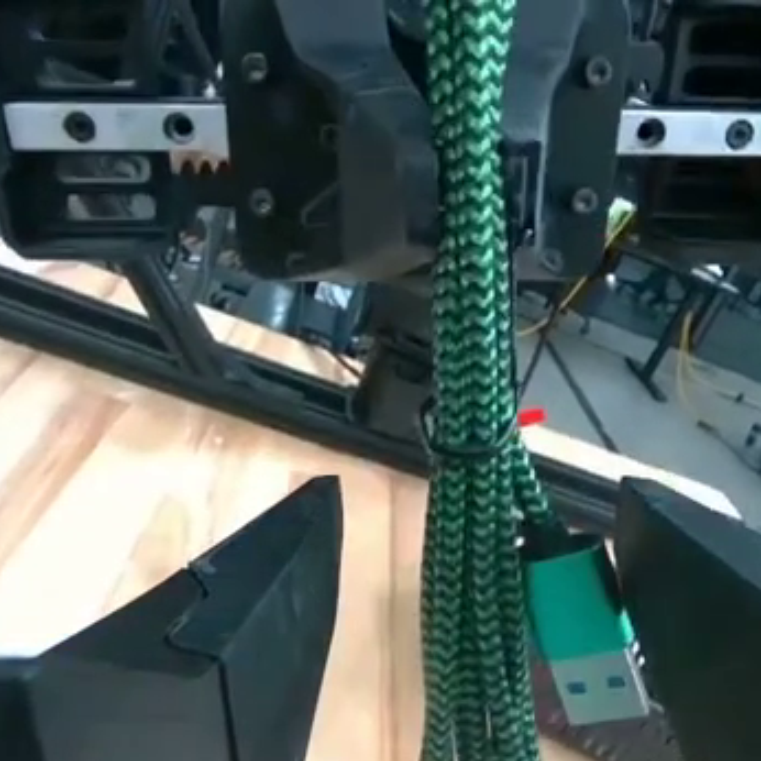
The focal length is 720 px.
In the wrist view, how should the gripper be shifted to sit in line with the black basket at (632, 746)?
right by 0.087 meters, then down by 0.220 meters
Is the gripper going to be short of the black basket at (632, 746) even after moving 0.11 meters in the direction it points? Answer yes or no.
yes
